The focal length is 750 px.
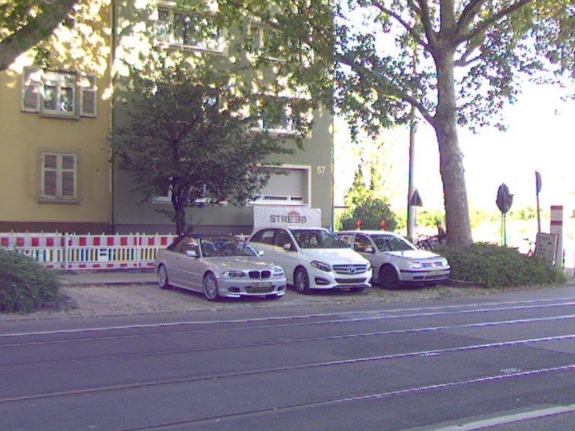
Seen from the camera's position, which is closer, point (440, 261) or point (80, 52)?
point (440, 261)

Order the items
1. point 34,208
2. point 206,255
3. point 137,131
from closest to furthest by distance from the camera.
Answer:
point 206,255 < point 137,131 < point 34,208

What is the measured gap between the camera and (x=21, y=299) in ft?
44.1

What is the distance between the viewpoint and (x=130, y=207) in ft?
92.2

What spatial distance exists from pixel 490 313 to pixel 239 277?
18.2ft

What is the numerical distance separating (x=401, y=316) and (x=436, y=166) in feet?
38.9

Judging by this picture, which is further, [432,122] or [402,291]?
[432,122]

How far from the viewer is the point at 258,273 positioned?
52.3 ft

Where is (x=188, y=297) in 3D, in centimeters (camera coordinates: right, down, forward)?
(-204, 162, 1539)

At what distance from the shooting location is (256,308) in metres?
13.1

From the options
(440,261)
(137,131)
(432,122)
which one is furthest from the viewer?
(137,131)

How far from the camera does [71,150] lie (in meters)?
27.4

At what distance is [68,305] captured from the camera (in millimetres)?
13899

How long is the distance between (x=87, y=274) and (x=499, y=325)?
1189 centimetres

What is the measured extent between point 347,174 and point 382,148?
28.6 ft

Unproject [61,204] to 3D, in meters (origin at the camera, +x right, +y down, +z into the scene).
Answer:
(-8.18, -0.36, 27.22)

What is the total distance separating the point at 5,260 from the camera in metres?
13.9

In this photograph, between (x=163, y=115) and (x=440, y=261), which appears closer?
(x=440, y=261)

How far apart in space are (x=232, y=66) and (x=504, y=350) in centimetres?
2360

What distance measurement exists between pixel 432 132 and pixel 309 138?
32.6 feet

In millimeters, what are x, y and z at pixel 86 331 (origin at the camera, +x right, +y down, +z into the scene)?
(-2632, 1465, 9827)

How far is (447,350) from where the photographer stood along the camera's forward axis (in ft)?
27.2

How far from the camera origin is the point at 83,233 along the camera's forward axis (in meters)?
21.2
